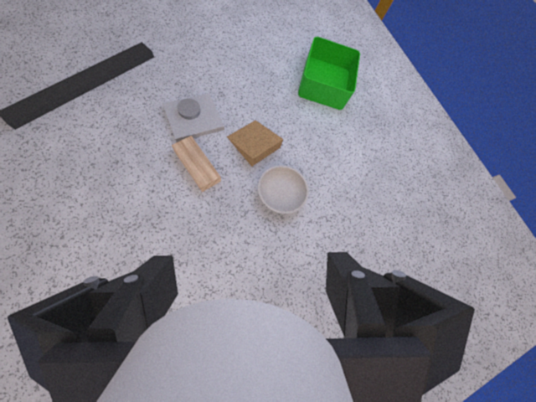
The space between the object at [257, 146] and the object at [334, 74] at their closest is 0.11 m.
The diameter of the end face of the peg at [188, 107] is 0.04 m.
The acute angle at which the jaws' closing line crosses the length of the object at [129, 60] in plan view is 46°.
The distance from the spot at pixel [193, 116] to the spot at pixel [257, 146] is 0.12 m.
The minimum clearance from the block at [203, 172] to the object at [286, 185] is 0.06 m.
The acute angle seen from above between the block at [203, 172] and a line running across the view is 53°.
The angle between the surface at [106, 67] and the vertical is 90°.
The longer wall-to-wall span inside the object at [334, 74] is 0.11 m.
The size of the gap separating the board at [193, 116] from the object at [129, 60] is 0.10 m.
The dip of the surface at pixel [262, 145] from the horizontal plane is 20°.
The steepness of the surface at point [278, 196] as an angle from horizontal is 0°.
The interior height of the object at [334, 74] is 0.04 m.
